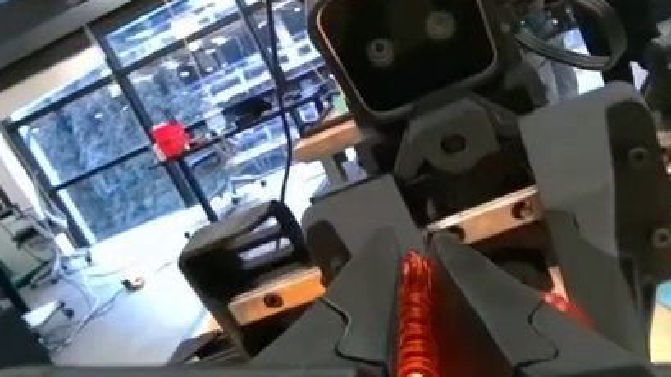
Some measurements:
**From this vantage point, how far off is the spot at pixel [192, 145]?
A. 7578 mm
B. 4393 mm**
B.

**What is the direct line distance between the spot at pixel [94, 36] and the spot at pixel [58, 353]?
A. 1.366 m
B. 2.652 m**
B.

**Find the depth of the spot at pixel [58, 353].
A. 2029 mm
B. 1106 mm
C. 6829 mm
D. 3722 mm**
D.

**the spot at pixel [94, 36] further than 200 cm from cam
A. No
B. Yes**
B.

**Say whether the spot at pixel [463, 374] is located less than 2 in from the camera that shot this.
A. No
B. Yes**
A.

